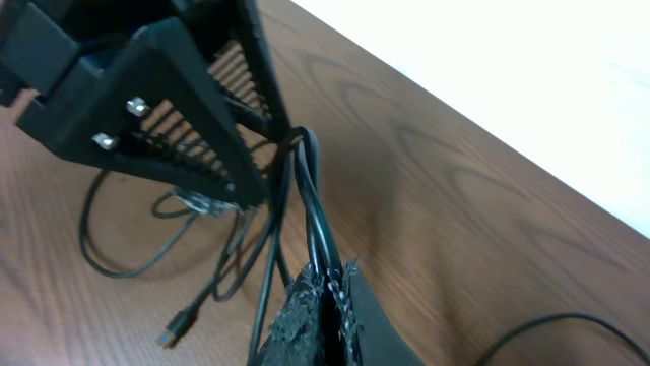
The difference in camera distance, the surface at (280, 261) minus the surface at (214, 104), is 0.202 m.
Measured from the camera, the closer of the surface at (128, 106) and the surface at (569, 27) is the surface at (128, 106).
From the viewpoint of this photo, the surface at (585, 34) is 0.328 m away.
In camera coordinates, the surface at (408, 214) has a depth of 0.368 m.
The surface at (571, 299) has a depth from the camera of 0.323 m.
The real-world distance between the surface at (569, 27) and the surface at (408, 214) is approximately 0.252 m.
